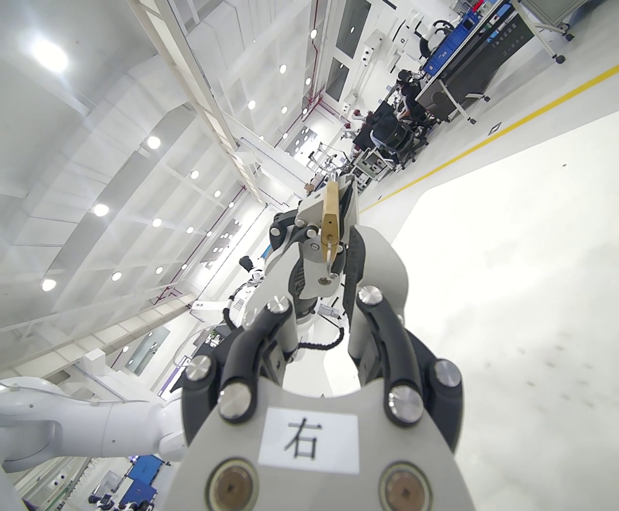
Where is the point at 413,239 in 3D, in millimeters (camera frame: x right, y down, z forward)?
(260, -10, 586)

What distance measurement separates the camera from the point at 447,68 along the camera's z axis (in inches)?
95.81

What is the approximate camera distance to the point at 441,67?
2348mm

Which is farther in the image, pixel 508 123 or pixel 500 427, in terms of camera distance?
pixel 508 123

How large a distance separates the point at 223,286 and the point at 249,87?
17.340ft

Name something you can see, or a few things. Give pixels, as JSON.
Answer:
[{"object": "small silver key", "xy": [329, 256]}, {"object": "padlock", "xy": [331, 213]}]

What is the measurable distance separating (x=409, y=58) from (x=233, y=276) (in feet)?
21.283

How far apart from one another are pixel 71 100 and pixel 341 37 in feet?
20.543

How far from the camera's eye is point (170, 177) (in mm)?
4759

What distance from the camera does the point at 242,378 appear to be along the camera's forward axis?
67 mm

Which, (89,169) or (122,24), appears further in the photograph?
(89,169)

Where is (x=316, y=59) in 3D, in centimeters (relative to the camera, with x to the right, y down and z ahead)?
(15.7, -514.1, 631.1)

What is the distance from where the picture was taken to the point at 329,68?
6.601 meters

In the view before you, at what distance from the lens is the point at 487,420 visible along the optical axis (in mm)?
205

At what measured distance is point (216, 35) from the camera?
11.510 ft

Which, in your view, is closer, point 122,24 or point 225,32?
point 122,24

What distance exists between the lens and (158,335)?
20.665 ft

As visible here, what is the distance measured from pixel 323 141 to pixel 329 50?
7.837ft
